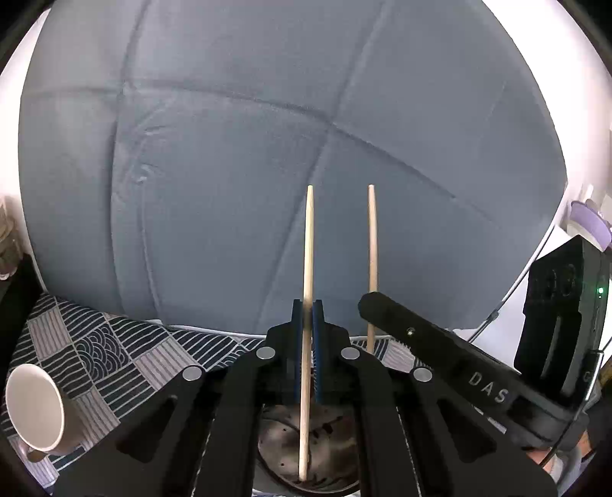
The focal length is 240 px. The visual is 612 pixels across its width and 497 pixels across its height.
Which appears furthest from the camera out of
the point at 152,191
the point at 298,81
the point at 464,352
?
the point at 152,191

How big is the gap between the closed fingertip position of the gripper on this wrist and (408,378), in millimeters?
75

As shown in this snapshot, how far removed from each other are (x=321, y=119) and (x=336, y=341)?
178 mm

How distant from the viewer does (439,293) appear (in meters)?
0.403

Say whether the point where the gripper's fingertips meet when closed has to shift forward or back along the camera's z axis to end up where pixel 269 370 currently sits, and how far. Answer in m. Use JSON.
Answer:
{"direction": "back", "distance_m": 0.057}

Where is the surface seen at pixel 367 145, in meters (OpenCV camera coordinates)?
(0.061, -0.101, 0.206)

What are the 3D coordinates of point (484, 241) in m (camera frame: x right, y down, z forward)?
(0.336, -0.015, 0.346)

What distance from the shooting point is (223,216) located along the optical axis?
0.220 m

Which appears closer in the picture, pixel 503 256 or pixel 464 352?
pixel 464 352

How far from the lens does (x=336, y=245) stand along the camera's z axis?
271 millimetres

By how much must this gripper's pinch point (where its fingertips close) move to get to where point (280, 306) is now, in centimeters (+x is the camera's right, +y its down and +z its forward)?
(-3.3, 4.3, 18.6)

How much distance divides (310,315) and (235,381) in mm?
61

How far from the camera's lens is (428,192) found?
10.02 inches

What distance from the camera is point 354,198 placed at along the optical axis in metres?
0.238

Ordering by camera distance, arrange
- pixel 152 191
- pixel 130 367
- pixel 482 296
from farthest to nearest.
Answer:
pixel 482 296 > pixel 130 367 > pixel 152 191

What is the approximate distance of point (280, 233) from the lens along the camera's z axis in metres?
0.246

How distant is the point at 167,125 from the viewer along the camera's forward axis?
0.512ft

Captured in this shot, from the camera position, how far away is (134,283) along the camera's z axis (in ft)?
0.792

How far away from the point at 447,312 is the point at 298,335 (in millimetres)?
529

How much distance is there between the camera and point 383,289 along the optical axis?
13.53 inches

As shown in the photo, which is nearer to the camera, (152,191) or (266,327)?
(152,191)

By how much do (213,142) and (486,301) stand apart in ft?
2.457

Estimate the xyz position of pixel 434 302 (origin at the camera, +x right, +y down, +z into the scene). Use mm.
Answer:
(265, 110, 421)

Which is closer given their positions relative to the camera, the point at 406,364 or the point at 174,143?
the point at 174,143

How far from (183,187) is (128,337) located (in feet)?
0.772

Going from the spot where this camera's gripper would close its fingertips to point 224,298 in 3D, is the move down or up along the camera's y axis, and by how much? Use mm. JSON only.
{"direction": "down", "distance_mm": 28}

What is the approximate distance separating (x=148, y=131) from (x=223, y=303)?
0.225 metres
